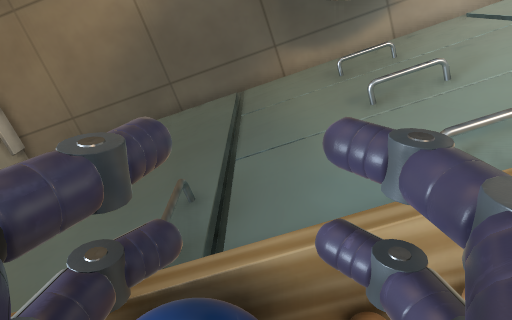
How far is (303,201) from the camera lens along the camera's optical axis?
42.1cm

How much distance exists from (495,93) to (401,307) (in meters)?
0.49

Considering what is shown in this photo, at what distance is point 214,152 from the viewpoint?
0.68 metres

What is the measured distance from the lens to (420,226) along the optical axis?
30.2 cm

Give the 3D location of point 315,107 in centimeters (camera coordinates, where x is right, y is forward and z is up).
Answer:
(11.0, 71.2, 9.7)

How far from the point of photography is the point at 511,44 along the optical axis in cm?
65.8

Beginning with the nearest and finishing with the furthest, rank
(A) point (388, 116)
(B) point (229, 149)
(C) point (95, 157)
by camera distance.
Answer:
1. (C) point (95, 157)
2. (A) point (388, 116)
3. (B) point (229, 149)

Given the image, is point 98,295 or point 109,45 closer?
point 98,295

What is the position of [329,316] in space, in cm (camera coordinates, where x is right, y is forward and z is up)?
(6.5, 33.7, -13.8)

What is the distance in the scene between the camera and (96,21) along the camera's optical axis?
3.581 feet

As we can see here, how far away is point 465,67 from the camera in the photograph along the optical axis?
0.63m

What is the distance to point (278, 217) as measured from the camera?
409mm

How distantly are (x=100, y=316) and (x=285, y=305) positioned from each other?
235 mm

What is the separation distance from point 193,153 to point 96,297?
1.950 ft

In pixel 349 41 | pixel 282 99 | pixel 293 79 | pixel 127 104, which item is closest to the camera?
pixel 282 99

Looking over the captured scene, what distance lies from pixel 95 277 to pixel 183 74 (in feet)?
3.53

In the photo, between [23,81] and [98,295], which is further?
[23,81]

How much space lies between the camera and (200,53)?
1.12m

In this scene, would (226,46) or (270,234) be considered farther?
(226,46)

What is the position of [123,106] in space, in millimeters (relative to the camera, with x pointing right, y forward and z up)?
(-410, 1187, 166)

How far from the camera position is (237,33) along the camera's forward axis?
1.10m

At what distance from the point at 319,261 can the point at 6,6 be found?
3.897 ft

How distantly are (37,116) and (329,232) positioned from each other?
1.28 m
